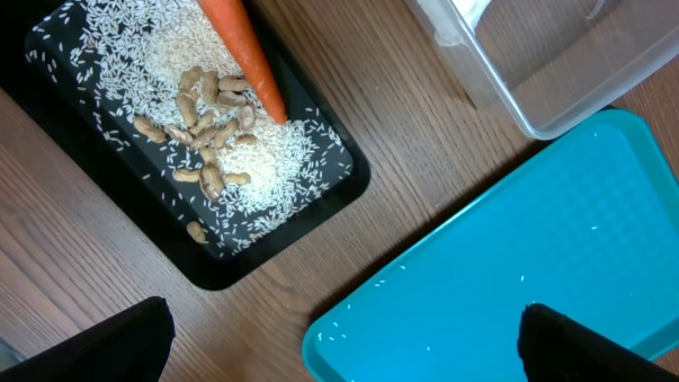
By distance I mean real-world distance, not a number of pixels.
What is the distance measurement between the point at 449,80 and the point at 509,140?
3.34 inches

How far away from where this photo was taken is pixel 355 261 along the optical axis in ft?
1.23

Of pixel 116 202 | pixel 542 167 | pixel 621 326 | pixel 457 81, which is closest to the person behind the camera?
pixel 116 202

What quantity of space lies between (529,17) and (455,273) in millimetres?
254

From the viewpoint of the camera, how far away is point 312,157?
13.28 inches

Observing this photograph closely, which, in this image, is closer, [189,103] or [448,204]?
[189,103]

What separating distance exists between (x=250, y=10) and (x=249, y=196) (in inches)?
6.27

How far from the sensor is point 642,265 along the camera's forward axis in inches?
15.67

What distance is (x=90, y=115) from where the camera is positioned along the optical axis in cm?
31.3

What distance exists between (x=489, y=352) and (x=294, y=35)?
39.6 cm

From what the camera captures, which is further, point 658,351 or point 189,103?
point 658,351

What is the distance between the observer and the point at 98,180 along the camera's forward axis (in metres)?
0.30

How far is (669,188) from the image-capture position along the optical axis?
36.8cm

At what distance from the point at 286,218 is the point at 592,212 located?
0.32m

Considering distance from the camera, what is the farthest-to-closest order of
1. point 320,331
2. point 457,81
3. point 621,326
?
point 621,326
point 320,331
point 457,81

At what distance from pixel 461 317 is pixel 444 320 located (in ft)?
0.06

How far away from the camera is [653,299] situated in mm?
411

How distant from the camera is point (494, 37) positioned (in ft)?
1.05

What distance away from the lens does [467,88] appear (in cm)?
32.8

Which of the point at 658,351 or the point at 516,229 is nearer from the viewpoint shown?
the point at 516,229

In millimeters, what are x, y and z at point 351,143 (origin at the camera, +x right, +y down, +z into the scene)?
(11, -43, 333)

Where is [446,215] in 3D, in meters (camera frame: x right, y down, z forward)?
(0.108, 0.025, 0.367)

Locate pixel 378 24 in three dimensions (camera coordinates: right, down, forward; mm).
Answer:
(34, -144, 312)
